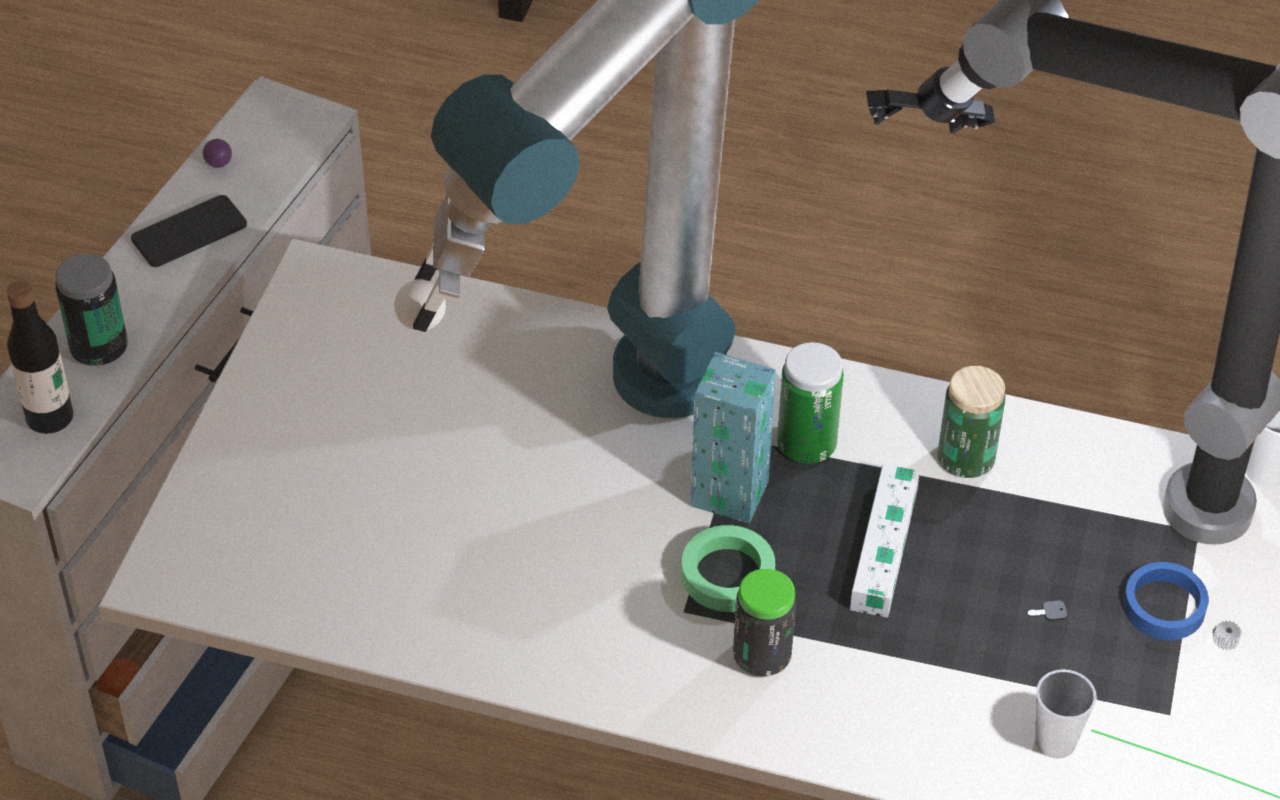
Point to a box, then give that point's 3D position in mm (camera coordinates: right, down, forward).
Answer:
(884, 540), at (286, 164, 3143)

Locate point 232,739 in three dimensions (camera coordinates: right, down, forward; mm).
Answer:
(-575, 479, 3795)

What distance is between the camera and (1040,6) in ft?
9.648

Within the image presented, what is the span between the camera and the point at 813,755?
299.2 cm

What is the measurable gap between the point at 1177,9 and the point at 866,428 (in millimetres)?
1913

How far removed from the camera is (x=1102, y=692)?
10.008 feet

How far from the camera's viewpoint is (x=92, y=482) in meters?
3.384

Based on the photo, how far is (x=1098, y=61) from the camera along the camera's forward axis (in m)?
2.860

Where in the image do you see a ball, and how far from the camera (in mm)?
(414,303), 2947 mm

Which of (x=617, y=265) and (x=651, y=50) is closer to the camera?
(x=651, y=50)

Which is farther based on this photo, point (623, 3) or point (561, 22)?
point (561, 22)

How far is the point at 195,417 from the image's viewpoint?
11.791 feet

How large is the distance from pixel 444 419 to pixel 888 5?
1906 millimetres

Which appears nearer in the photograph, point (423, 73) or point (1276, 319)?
point (1276, 319)

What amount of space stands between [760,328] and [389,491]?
128.0cm

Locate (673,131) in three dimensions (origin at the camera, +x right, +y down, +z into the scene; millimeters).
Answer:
(37, -300, 3006)

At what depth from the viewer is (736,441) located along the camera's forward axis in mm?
3102

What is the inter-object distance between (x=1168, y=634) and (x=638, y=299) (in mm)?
740

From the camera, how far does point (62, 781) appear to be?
379.9 cm
